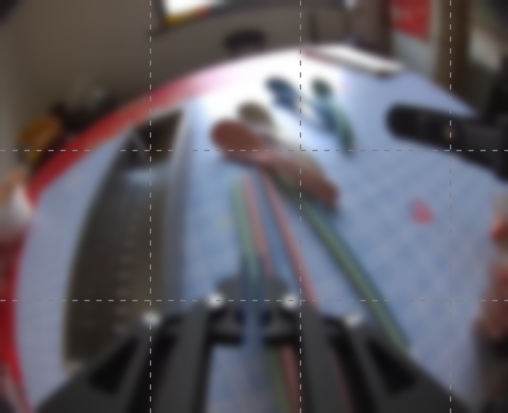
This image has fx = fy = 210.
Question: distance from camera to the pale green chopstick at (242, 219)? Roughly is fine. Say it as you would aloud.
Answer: sixteen centimetres

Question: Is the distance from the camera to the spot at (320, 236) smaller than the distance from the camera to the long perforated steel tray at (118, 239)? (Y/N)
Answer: Y

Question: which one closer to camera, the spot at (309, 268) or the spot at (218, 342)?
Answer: the spot at (218, 342)

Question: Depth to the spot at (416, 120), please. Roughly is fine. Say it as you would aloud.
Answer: seven centimetres

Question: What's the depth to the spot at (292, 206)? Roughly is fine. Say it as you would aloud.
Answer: sixteen centimetres

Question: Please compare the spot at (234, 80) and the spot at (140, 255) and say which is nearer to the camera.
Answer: the spot at (140, 255)

